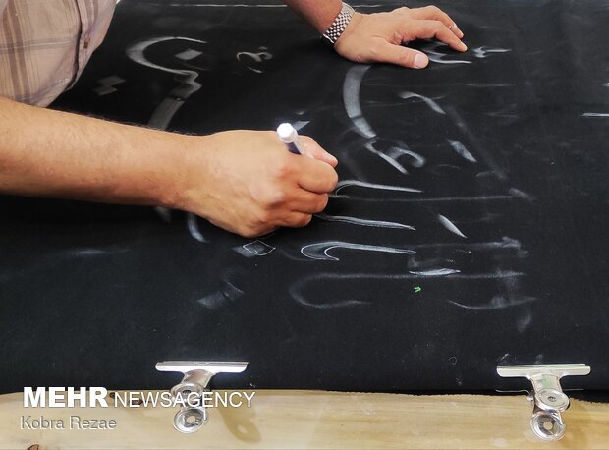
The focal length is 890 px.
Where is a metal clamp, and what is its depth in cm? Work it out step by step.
Location: (195, 387)
Endpoints: (176, 428), (208, 361)
Apparent span = √((208 − 176)² + (428 − 361)²) = 74 px
Actual span ≈ 5.8 cm
Depth = focal length × actual span / apparent span = 890 × 5.8 / 74 = 69.8 cm
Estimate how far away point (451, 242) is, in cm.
76.3
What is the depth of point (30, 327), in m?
0.729
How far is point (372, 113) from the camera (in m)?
0.918
